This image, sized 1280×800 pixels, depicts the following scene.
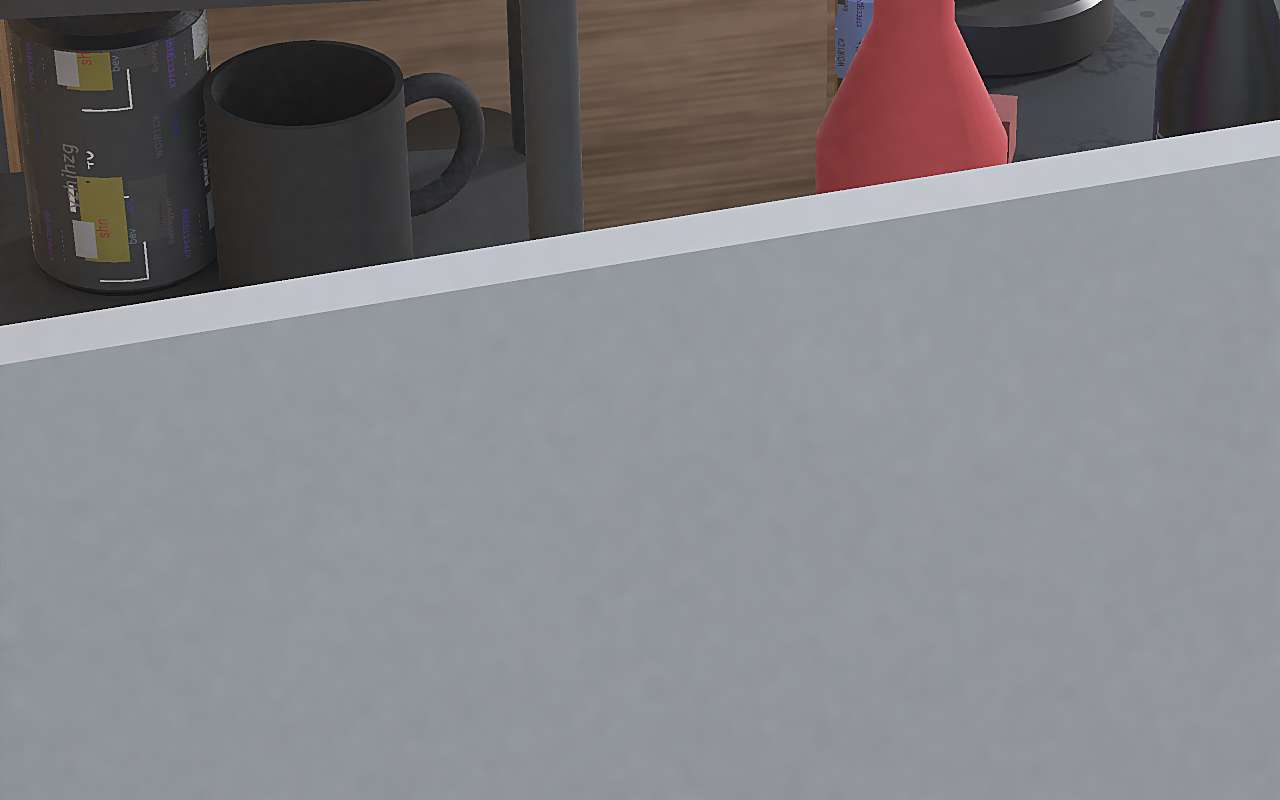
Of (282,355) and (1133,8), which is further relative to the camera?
(1133,8)

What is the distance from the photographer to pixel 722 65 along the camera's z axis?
5.740 feet

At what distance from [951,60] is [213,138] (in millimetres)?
288

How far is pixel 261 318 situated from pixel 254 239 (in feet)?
1.457

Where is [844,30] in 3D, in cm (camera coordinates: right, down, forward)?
(9.8, -17.6, 187.9)

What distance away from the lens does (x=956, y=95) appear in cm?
152.6

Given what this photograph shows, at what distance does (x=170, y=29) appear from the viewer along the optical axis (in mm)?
1457

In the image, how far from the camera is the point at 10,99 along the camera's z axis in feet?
5.695

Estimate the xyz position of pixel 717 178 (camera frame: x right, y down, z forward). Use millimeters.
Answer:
(35, -100, 1778)

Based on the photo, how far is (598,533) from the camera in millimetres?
1092

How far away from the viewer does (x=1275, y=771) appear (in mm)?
1210

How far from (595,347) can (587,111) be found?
69.5 cm

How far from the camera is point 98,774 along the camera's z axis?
1.084m

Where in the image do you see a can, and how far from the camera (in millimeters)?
(116,147), 1467 millimeters

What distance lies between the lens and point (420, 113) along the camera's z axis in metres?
1.730

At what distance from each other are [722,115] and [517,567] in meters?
0.698

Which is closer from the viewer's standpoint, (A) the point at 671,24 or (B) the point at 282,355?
(B) the point at 282,355

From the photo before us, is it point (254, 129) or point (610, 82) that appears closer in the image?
point (254, 129)
